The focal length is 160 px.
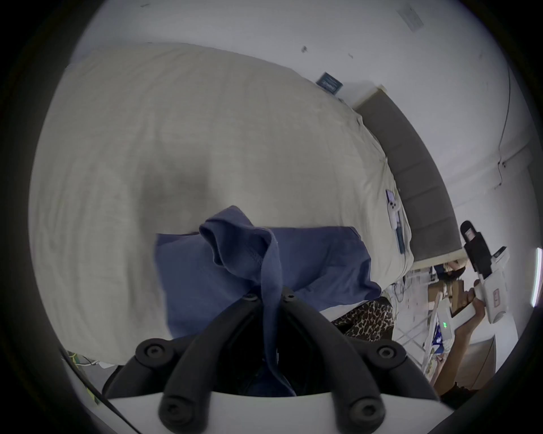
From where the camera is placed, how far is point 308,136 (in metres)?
0.465

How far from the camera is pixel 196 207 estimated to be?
247 mm

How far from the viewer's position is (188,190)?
9.72 inches

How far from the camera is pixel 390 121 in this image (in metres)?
0.701

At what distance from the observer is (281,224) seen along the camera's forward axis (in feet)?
1.049

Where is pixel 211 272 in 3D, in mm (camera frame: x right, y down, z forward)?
(-88, 80, 213)

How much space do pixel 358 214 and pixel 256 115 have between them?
432mm

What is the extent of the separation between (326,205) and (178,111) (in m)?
0.435

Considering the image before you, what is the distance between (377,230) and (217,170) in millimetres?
558

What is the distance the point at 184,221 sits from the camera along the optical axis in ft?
0.758

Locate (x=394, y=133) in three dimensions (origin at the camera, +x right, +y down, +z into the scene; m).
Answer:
(0.734, -0.504, 0.690)

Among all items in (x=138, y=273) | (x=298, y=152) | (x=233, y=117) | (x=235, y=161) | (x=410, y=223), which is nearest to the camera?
(x=138, y=273)

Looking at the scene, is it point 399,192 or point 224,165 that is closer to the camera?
point 224,165

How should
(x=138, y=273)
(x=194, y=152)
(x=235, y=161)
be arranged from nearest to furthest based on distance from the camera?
(x=138, y=273) < (x=194, y=152) < (x=235, y=161)

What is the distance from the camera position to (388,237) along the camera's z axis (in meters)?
0.547

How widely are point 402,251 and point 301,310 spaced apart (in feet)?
2.611

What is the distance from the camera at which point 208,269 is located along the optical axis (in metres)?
0.214

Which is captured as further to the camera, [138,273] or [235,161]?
[235,161]

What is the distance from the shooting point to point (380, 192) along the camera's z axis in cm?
60.0

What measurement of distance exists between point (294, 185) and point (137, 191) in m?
0.323

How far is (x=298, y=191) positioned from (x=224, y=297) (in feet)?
0.891

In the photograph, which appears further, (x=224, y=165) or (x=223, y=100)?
(x=223, y=100)

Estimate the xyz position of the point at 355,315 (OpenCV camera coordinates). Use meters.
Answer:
(0.294, 0.344, 0.445)
